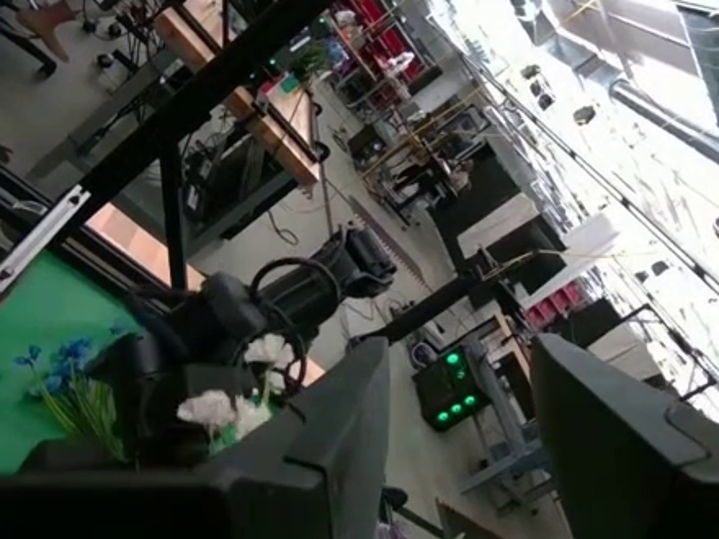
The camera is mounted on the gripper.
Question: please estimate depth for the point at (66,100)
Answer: Roughly 253 centimeters from the viewpoint.

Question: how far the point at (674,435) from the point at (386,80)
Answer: Best guess: 578 centimeters.

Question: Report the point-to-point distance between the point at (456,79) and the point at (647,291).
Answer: roughly 290 centimeters

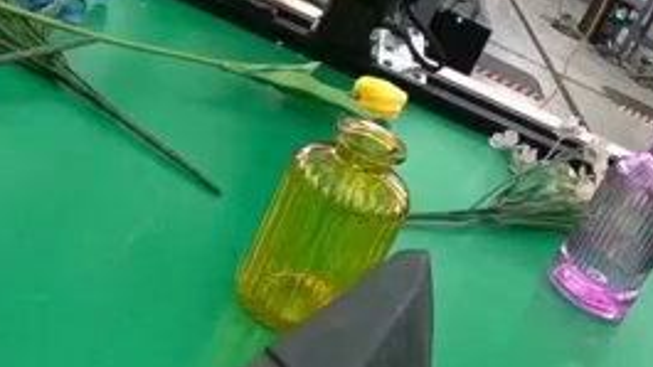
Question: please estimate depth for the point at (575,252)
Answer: Roughly 53 centimeters from the viewpoint.

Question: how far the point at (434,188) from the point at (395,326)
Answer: Best guess: 54 centimeters.

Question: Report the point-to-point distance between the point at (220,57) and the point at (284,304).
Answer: roughly 34 centimeters

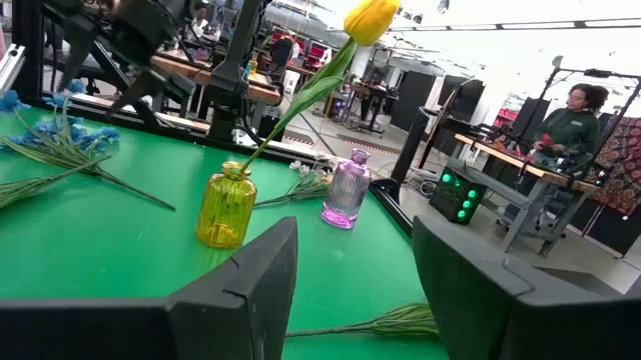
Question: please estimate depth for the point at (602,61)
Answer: Roughly 393 centimeters from the viewpoint.

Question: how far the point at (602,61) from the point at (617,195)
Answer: Best guess: 165 centimeters.

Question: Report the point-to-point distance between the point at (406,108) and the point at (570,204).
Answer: roughly 286 centimeters

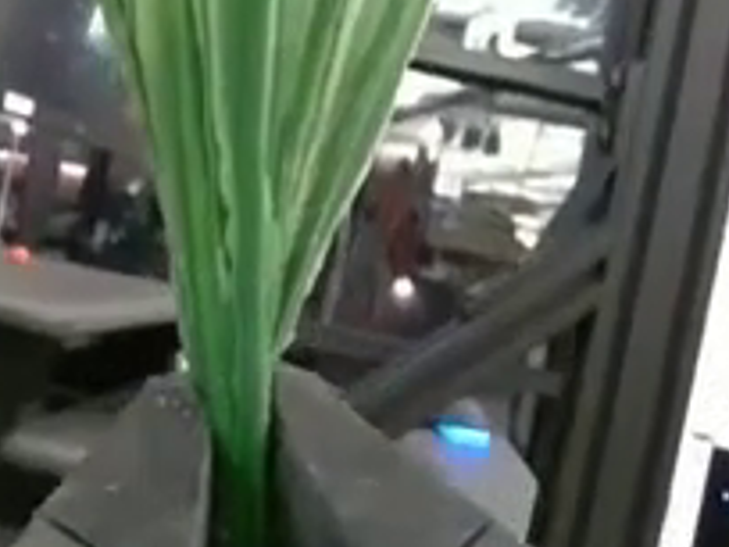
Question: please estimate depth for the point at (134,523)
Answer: Roughly 7 centimeters from the viewpoint.

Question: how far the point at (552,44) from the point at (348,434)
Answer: Best guess: 336 centimeters.

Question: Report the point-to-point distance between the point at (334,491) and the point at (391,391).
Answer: roughly 35 centimeters

